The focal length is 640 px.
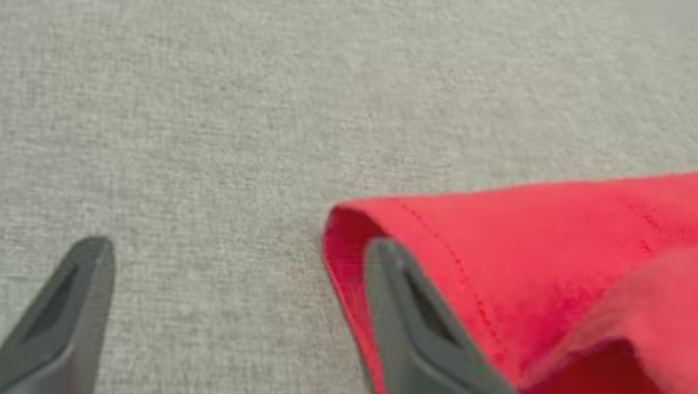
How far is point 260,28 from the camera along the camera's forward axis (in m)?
0.24

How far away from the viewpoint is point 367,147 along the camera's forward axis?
22.0 cm

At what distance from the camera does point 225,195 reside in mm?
183

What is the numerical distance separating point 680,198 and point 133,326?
0.615ft

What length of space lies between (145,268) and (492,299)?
95 mm

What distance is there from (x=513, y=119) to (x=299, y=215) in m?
0.11

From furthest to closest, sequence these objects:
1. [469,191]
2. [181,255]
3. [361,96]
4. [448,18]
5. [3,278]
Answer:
[448,18] > [361,96] > [469,191] > [181,255] > [3,278]

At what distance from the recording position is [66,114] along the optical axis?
0.18m

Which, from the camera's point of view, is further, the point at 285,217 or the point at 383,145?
the point at 383,145

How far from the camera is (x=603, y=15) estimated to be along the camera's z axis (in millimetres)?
358

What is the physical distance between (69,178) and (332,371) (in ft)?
0.29

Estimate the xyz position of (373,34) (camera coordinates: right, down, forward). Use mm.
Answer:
(9, -64, 263)

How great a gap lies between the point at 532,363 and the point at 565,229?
47 millimetres

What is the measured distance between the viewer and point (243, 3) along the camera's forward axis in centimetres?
24.6

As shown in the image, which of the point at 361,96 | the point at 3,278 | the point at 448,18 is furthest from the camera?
the point at 448,18

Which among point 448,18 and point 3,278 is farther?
point 448,18

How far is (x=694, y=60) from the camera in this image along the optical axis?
0.36 m

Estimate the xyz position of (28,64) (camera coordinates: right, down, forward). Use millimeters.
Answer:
(-99, -42, 184)

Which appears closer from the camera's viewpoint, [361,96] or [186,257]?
[186,257]

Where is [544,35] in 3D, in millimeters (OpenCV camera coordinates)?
(86, -73, 314)

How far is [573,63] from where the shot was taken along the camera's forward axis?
30.6 centimetres

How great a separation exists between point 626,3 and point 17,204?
34.2cm

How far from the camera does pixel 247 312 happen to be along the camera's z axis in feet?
0.54
